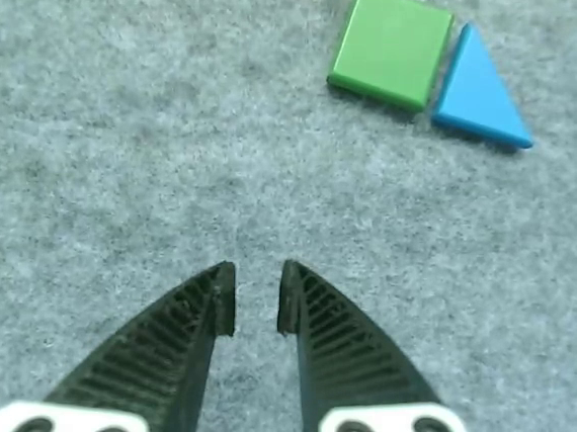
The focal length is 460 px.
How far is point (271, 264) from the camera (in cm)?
16.1
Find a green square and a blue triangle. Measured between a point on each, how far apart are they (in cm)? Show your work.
Green square: at (396, 36), depth ≈ 16.1 cm
Blue triangle: at (477, 105), depth ≈ 16.1 cm
Difference across the image ≈ 3.7 cm
Depth difference = 16.1 - 16.1 = 0.0 cm
Straight-line distance = sqrt(difference across the image^2 + depth difference^2) = sqrt(3.7^2 + 0.0^2) = 3.7 cm
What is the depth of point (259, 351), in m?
0.16
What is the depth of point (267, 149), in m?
0.17
